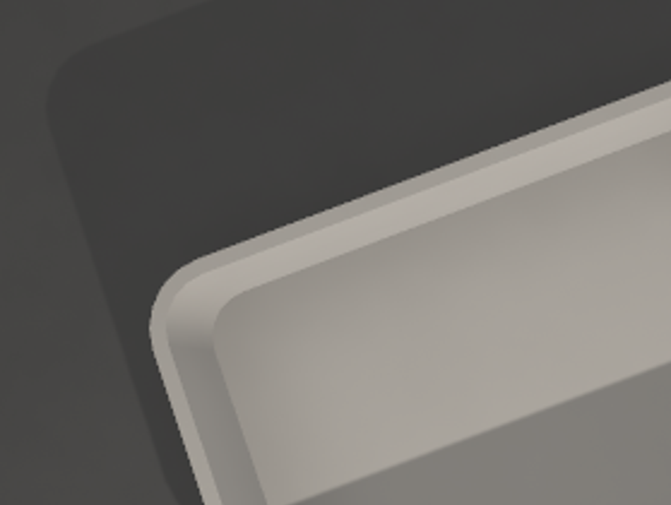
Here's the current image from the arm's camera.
Prompt: Work out how far pixel (292,318) is from the camera's viewpoint.
Response: 329 millimetres.

Prompt: Guess how far the bin at (563,407) is from the lens.
Response: 308 millimetres.

Prompt: Measure how far pixel (292,318) and the bin at (563,407) are from each other.
Response: 112 millimetres.

Prompt: depth of pixel (499,123)
Response: 333 millimetres.

Prompt: How far away does pixel (234,438) sit from the point where this was shot?
Response: 311 millimetres.

Prompt: Compute the depth of pixel (54,450) in camera coordinates.
Response: 338 millimetres.

Prompt: Determine whether pixel (393,448) is located at a distance greater than 170 millimetres from the camera. Write 1 for yes and 0 for no.
Response: 1

Prompt: Pixel (155,431): more than 200 millimetres from the lens or not? Write 1 for yes and 0 for no.
Response: 1

